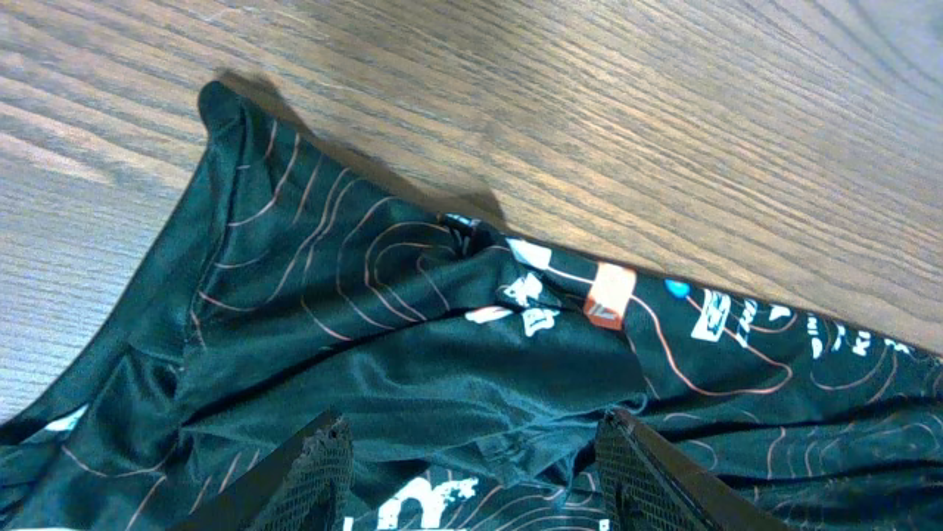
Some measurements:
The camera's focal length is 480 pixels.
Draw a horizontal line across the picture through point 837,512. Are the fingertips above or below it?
The fingertips appear above point 837,512 in the picture.

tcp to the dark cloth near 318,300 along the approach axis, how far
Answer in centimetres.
11.6 cm.

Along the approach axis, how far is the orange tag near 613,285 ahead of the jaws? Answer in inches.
6.9 in forward.

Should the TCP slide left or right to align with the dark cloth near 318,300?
Left for the dark cloth near 318,300.

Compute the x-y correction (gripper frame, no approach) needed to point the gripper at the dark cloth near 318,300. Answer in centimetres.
The in-plane displacement from the gripper axis to the dark cloth near 318,300 amounts to 7.0 cm left and 3.6 cm down.

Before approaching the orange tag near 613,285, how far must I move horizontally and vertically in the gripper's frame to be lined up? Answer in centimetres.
Move the gripper 8.0 cm right and 6.0 cm down.

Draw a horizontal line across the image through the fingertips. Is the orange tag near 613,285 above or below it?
In the image, the orange tag near 613,285 is above the fingertips.

